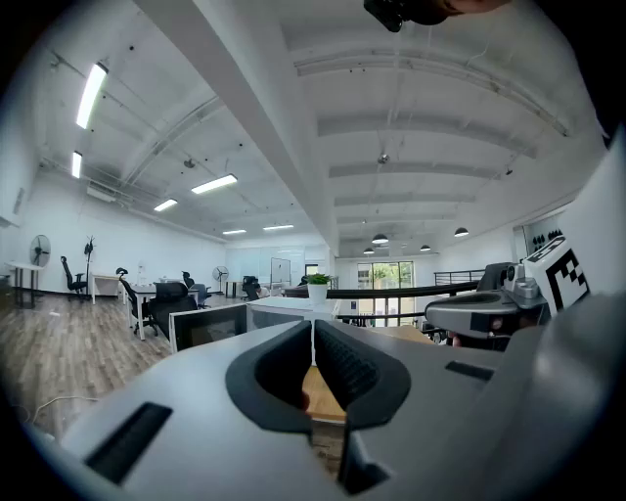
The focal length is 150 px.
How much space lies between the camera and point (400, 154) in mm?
2977

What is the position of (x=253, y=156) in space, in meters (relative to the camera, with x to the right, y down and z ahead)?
(-1.394, -2.221, 3.044)

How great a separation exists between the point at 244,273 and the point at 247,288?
4.101 m

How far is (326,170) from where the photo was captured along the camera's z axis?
146.86 inches

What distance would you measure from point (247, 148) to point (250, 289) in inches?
123.07

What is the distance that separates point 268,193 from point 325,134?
118.87 inches

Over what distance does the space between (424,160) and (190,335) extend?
5.082 meters

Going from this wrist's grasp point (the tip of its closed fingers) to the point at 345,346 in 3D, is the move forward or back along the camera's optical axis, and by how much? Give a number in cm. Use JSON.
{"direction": "back", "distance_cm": 3.8}

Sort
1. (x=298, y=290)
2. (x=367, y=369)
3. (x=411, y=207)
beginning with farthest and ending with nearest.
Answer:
(x=411, y=207)
(x=298, y=290)
(x=367, y=369)

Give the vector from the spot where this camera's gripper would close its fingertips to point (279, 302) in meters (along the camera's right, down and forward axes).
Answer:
(-0.187, 0.236, 0.651)

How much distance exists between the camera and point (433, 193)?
4356 millimetres

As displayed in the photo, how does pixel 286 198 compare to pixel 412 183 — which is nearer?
pixel 412 183

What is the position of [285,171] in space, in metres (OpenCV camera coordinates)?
(-0.290, -0.825, 1.452)

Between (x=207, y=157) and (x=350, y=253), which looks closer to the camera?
(x=207, y=157)

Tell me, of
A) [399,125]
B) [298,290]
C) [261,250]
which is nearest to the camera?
[298,290]

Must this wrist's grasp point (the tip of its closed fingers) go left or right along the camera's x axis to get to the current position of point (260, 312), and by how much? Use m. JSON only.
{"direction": "left", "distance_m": 0.293}

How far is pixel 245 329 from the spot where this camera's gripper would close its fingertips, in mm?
749

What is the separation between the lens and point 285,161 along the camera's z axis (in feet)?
4.275

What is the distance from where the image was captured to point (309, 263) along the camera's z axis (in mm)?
6626

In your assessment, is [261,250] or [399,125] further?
[261,250]

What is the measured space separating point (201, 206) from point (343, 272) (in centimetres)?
683.4

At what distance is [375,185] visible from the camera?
4172mm

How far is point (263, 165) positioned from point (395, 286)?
7.114 meters

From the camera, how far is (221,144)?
2.503m

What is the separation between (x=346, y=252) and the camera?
7.066 m

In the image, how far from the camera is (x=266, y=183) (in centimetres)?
424.6

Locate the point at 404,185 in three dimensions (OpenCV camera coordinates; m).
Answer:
(2.994, -2.086, 4.151)
